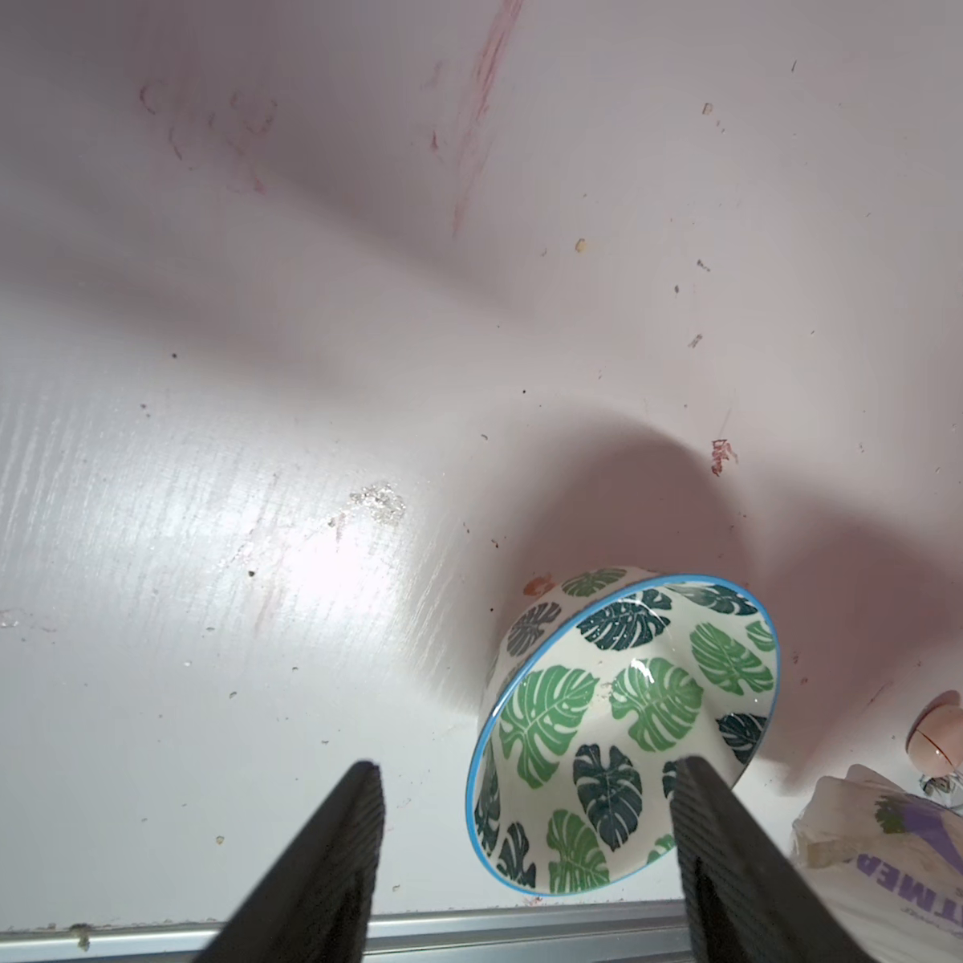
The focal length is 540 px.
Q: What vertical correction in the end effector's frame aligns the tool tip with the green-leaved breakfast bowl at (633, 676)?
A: Down by 87 millimeters.
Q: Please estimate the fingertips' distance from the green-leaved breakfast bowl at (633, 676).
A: Approximately 145 millimeters.
